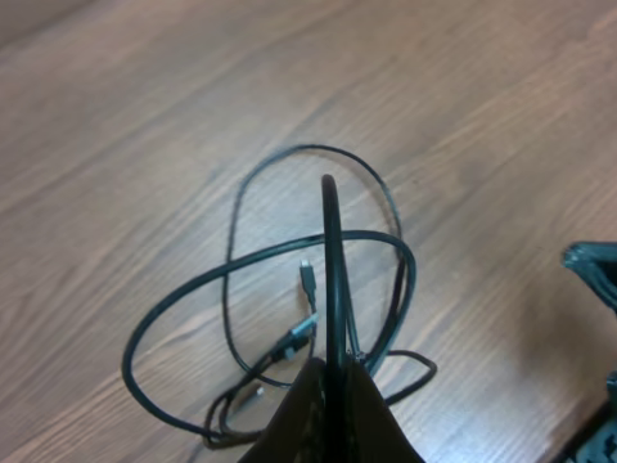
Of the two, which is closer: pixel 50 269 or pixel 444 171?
pixel 50 269

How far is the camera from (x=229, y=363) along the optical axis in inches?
17.64

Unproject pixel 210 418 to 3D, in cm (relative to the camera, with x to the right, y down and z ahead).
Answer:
(-10.0, 19.3, 43.8)

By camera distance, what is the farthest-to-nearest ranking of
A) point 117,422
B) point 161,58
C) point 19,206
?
1. point 161,58
2. point 19,206
3. point 117,422

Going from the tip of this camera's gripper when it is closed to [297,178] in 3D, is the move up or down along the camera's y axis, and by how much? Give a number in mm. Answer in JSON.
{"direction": "up", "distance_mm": 96}

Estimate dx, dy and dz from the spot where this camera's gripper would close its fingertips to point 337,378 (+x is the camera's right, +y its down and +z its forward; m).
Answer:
(-0.001, -0.004, -0.011)

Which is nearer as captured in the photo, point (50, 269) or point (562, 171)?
point (50, 269)

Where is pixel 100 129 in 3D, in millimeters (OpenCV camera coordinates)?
(-232, -115, 486)

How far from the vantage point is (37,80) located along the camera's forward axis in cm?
49.2

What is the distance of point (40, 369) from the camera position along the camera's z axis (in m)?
0.438

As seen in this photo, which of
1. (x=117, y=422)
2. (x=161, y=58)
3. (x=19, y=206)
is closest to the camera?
(x=117, y=422)

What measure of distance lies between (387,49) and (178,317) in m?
0.407

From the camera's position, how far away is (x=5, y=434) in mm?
426

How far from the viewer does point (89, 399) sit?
0.435 meters

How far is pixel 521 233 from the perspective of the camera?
1.615ft

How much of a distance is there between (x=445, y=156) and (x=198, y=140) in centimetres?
29.4

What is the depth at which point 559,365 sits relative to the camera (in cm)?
46.6

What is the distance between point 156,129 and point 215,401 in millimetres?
307

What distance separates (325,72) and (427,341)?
0.343 meters

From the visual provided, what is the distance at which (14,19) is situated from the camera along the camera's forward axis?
0.481 m

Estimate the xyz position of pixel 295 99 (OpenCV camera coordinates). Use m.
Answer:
(-0.015, -0.158, 0.505)

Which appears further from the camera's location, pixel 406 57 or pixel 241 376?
pixel 406 57

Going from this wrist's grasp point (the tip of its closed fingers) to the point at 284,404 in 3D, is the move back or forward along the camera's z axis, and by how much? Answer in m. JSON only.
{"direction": "back", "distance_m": 0.024}

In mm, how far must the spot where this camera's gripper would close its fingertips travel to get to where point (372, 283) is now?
383

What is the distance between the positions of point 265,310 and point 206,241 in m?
0.100

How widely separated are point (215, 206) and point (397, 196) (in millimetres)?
211

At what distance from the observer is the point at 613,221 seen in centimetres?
50.2
